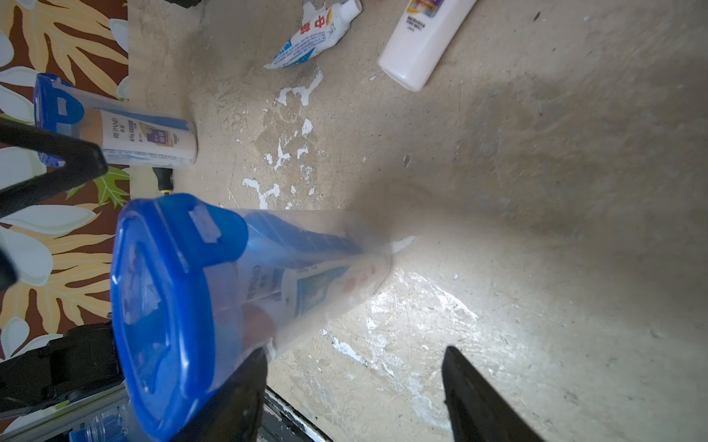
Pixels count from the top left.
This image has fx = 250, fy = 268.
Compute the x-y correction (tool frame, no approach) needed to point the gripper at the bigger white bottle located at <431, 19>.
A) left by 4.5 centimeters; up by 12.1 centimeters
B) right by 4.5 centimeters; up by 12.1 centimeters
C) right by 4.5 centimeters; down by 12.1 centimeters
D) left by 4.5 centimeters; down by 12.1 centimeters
B
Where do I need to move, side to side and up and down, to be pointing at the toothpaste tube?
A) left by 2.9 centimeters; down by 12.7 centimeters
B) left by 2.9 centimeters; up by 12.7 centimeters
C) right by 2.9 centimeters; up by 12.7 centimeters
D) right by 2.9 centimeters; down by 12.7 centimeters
B
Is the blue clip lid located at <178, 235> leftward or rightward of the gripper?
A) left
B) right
A
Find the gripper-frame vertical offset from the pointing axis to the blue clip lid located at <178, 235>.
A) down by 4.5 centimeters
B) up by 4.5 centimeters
B
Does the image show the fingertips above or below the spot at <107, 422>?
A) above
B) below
A
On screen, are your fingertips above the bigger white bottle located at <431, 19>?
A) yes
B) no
B
